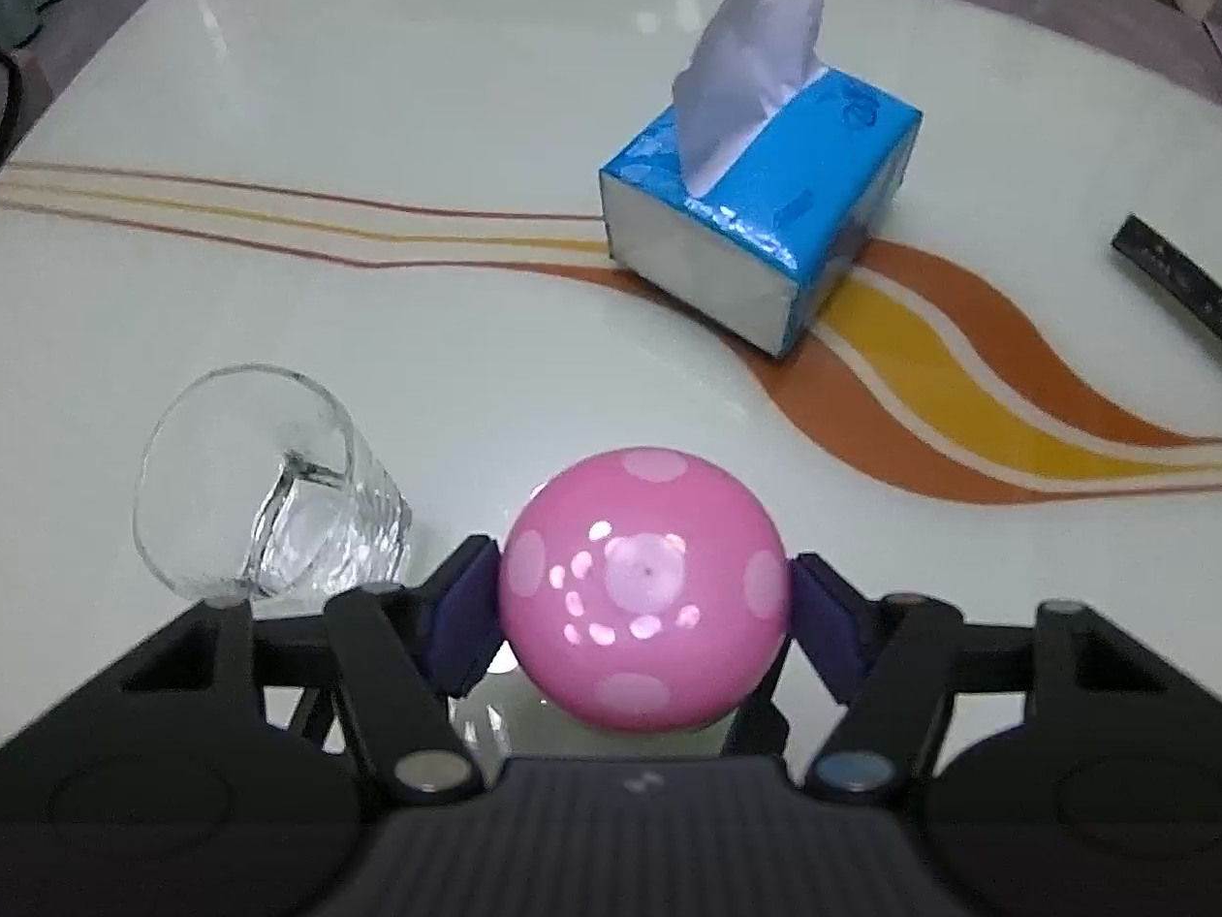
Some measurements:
Input: Imagine sliding the whole tissue box at pixel (743, 202) to where the blue tissue box at pixel (754, 254) is: how far left/right, up/down and forward/back does it go, by the camera's axes?
Output: 0.3cm to the right; 2.2cm down; 0.5cm back.
Input: Is the blue tissue box at pixel (754, 254) supposed to come closer to the camera or go farther from the camera to get to the pink cap at pixel (646, 573)?
Output: Closer.
Input: Is the width of the pink cap at pixel (646, 573) over 9cm?
Output: Nope.
